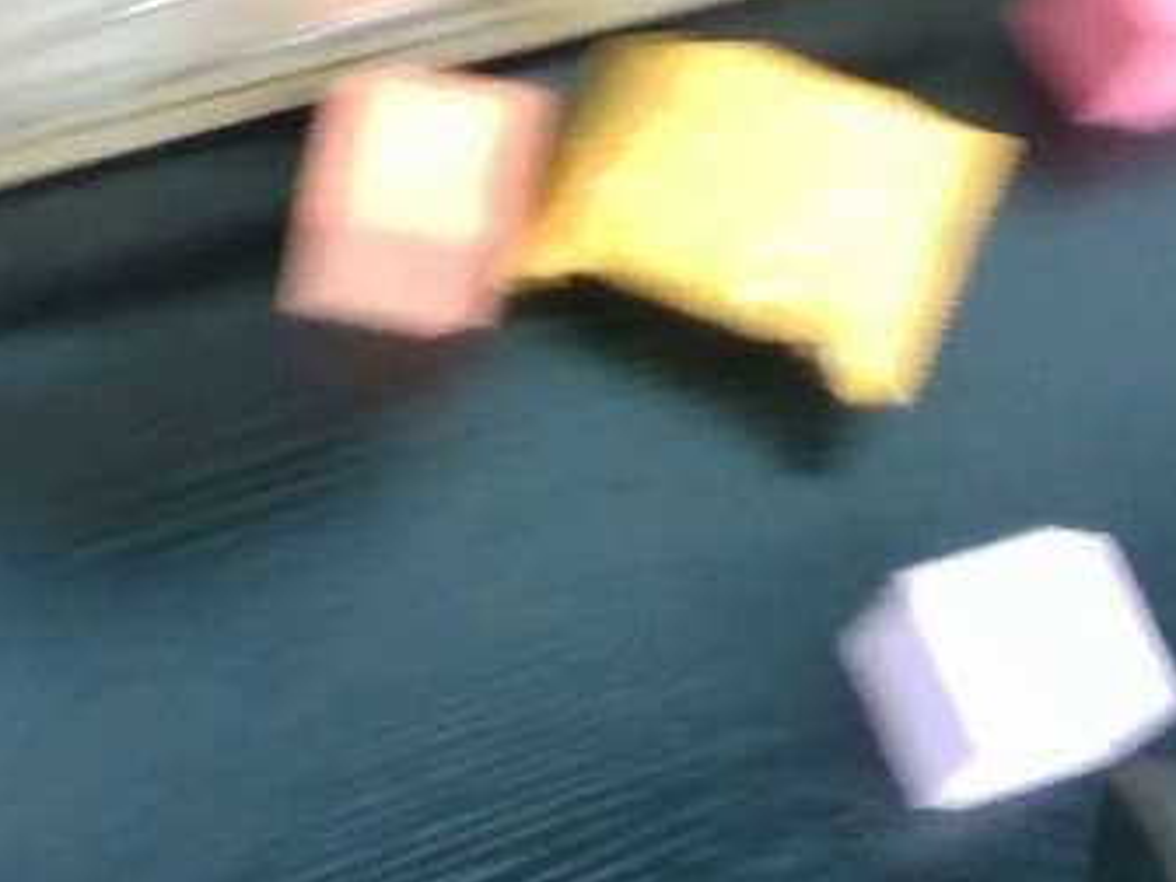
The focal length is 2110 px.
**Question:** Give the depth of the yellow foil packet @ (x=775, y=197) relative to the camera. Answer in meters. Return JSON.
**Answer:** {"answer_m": 0.445}

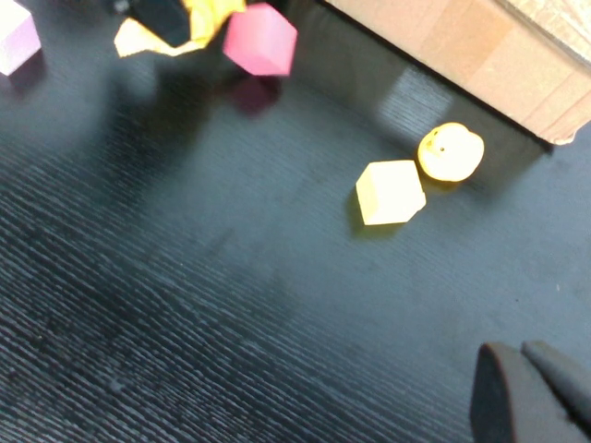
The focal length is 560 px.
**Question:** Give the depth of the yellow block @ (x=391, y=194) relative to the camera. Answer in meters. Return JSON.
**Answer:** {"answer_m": 0.405}

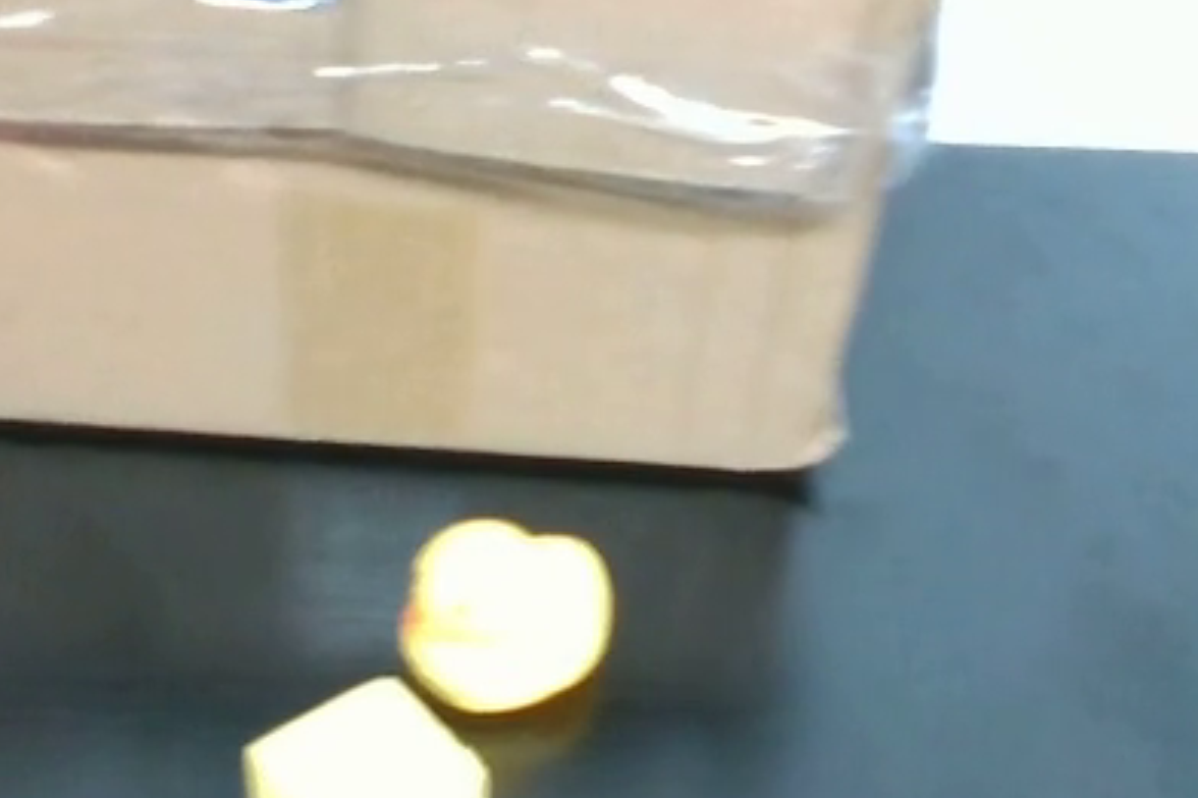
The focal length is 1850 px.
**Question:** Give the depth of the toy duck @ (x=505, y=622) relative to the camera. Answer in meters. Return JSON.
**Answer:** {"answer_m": 0.439}

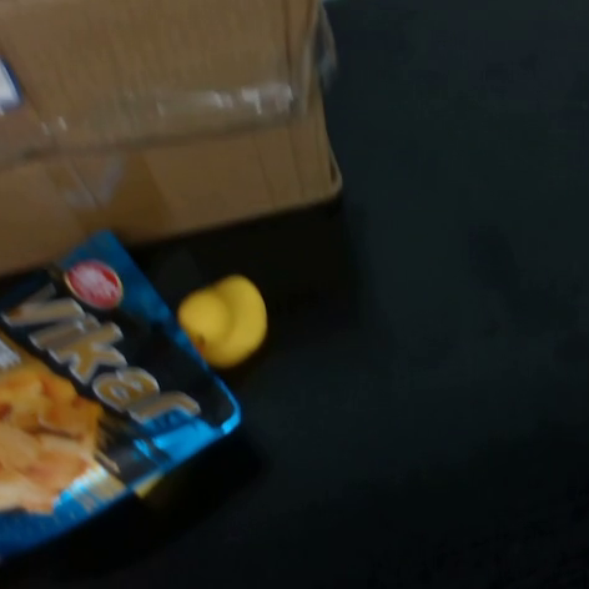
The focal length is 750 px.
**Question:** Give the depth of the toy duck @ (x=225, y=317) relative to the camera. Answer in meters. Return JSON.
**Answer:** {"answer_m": 0.407}

